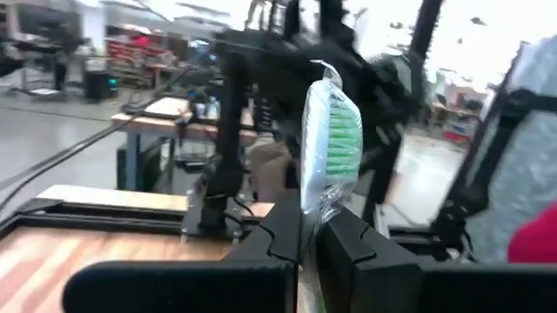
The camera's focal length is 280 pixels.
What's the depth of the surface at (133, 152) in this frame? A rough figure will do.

Close to 161 cm.

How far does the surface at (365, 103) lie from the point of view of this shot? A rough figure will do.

Depth: 26 cm.

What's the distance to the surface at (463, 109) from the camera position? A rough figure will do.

506 cm.

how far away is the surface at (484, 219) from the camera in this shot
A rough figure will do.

It's roughly 220 cm from the lens.

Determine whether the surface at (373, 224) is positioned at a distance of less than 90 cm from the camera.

Yes.

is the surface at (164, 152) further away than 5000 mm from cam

No.

